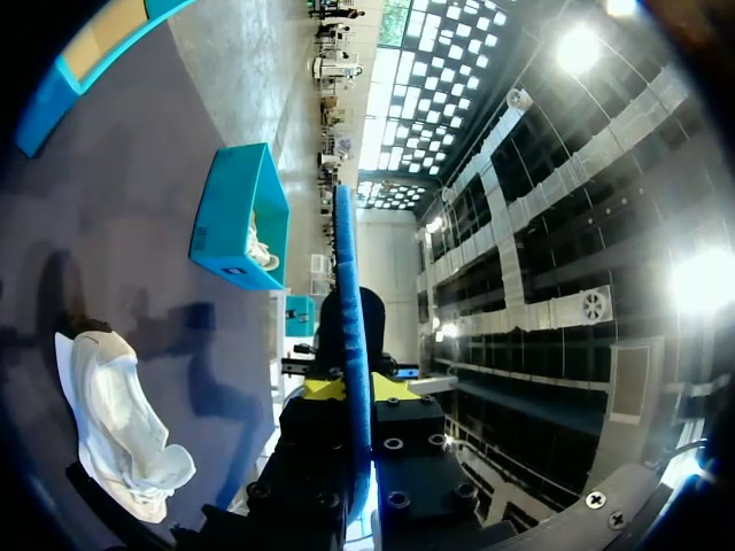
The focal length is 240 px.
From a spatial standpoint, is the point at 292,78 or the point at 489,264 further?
the point at 489,264

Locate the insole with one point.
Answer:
(350, 311)

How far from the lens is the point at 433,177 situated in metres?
8.897

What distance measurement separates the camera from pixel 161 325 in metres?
0.309

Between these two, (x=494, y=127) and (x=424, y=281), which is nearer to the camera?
(x=494, y=127)

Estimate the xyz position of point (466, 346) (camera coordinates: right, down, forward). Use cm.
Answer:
(326.3, 207.1, 710.1)

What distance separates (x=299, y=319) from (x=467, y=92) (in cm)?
796.9

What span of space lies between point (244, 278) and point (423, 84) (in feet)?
25.484

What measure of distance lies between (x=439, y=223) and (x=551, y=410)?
7.167 metres

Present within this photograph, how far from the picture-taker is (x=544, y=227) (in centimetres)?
450.3

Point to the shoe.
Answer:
(116, 426)

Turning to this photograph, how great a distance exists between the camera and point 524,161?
467.3 centimetres

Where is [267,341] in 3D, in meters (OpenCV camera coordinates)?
(-0.426, 0.262, 0.977)

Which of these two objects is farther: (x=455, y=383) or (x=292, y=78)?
(x=455, y=383)

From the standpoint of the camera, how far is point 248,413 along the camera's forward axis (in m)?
0.671

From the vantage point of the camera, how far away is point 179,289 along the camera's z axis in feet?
1.236

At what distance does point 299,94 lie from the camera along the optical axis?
13.089ft

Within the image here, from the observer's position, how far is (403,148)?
25.495 ft

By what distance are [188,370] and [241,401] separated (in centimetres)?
31.9
